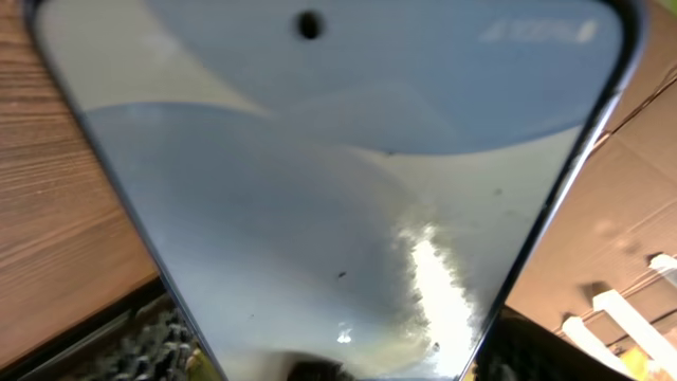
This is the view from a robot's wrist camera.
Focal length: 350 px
Distance from the claw tips to the phone is estimated at 5.5 cm.
